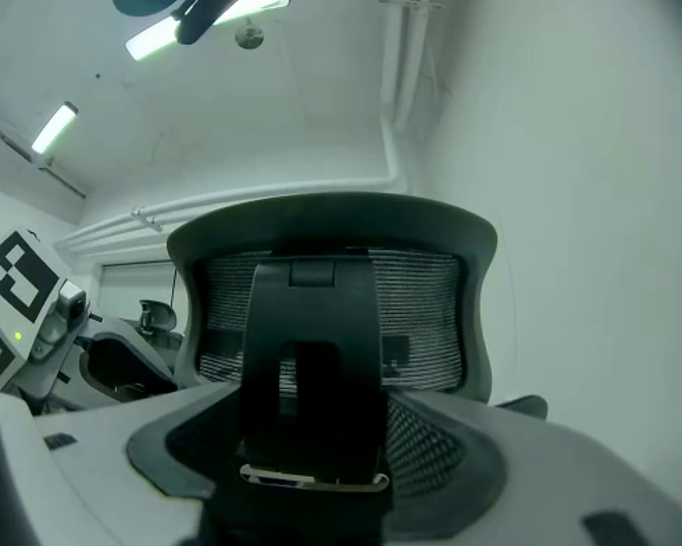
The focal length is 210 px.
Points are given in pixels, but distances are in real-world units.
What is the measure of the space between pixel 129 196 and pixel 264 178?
2145 mm

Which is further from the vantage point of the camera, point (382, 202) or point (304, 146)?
point (304, 146)

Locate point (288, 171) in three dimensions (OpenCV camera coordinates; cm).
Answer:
(-52.7, -107.8, 205.1)

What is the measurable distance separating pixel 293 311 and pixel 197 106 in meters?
2.814

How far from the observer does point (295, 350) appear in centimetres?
9.0

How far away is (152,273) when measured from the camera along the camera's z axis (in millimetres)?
2058

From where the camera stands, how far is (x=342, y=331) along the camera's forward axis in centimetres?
9.2

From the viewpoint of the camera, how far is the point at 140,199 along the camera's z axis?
1.974 m

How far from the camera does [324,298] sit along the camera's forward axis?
0.096 m

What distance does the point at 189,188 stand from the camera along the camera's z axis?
2000 millimetres

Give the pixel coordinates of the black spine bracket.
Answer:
(309,409)

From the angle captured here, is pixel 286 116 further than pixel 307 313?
Yes

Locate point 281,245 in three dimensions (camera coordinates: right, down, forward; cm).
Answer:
(-3.3, -1.6, 11.2)

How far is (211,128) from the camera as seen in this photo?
1.900 metres

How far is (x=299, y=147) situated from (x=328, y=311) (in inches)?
99.39

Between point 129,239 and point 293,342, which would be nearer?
point 293,342

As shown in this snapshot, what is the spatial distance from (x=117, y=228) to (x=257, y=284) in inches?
118.48

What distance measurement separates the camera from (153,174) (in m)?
2.081
